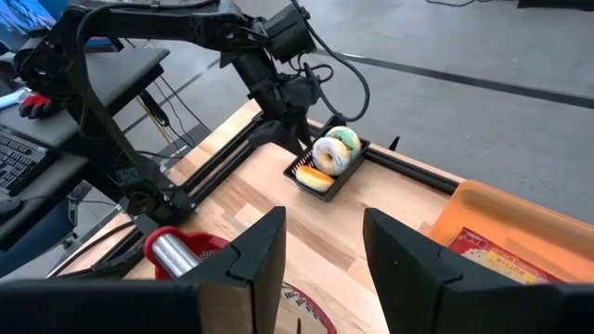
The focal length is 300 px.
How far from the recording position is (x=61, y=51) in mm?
404

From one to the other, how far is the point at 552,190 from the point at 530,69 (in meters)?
0.891

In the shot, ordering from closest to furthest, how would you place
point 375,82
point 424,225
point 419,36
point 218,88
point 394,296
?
point 394,296 → point 424,225 → point 375,82 → point 419,36 → point 218,88

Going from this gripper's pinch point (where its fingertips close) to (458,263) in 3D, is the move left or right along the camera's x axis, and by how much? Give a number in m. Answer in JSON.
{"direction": "right", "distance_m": 0.025}

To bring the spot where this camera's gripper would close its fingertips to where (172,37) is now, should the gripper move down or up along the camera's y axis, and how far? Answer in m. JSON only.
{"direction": "up", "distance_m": 0.206}

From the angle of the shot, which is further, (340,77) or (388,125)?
(340,77)

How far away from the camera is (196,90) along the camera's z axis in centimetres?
294.3

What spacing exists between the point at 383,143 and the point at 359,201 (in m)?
1.233

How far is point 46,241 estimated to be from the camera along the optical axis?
140.3 cm

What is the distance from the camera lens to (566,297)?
0.035m

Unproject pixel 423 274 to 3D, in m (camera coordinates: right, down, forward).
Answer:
(0.027, 0.023, 0.065)

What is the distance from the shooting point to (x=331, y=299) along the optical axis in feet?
1.628

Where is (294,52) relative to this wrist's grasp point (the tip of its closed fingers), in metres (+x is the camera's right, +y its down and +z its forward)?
(-0.015, -0.202, 0.368)

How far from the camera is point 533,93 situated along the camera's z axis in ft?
5.479

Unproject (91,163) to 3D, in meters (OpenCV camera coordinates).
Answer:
(-0.610, -0.015, 0.887)

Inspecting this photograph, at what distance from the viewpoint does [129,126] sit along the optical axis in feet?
9.041

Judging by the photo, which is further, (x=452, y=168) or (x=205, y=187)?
(x=452, y=168)

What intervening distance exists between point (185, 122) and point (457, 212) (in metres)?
2.467

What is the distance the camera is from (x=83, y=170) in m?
0.873

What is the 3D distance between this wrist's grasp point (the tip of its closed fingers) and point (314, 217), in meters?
0.503

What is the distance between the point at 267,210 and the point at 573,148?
155.9 centimetres

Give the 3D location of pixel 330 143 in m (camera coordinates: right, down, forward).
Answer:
(0.067, -0.051, 0.613)

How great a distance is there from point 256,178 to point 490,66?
6.248 feet

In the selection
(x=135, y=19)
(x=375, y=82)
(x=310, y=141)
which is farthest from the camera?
(x=375, y=82)

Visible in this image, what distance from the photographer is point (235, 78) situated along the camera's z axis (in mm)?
2865

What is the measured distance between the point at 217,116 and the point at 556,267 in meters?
2.406

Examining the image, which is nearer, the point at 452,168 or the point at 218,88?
the point at 452,168
